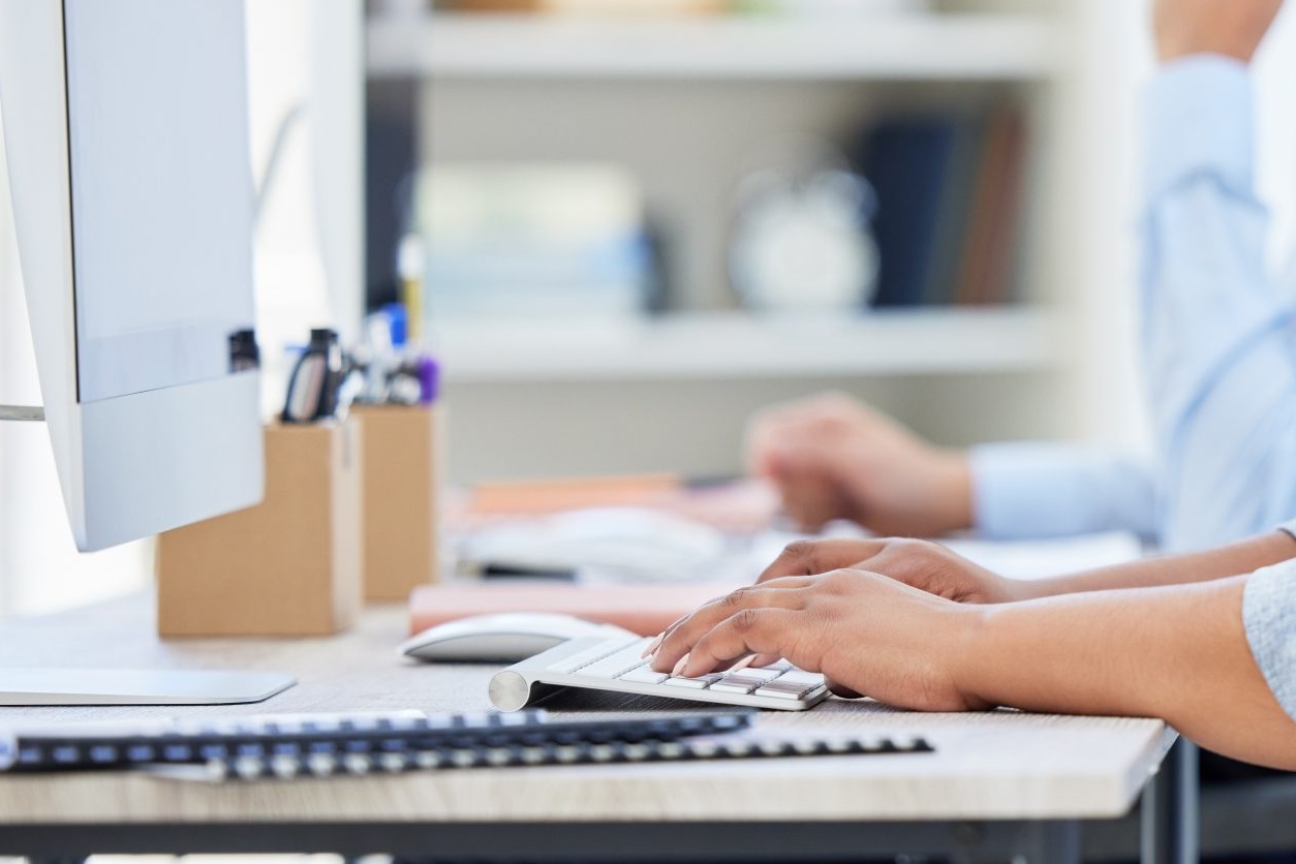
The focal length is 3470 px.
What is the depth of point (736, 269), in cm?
316.8
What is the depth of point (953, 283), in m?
3.195
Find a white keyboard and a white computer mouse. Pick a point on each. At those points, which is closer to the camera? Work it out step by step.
White keyboard: pixel (649, 682), depth: about 137.8 cm
White computer mouse: pixel (500, 638), depth: about 151.9 cm
Depths: 137.8 < 151.9
Closer: white keyboard
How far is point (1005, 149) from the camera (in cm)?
318.8
